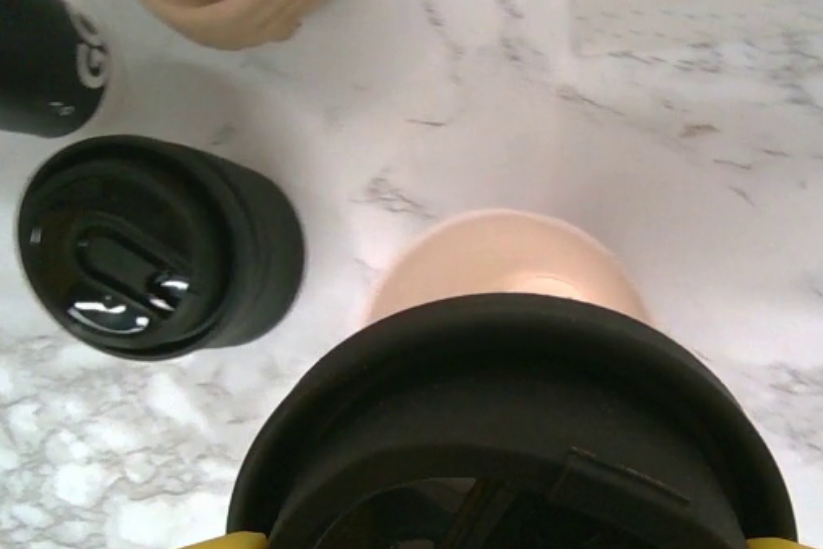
the round black lid located at x=123, y=245 breadth:
0.08 meters
the round black lid located at x=123, y=245 distance from viewpoint:
0.24 meters
